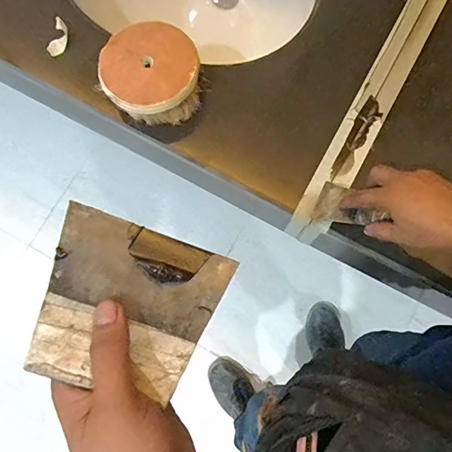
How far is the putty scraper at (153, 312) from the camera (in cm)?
25.0
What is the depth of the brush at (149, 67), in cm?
57.6
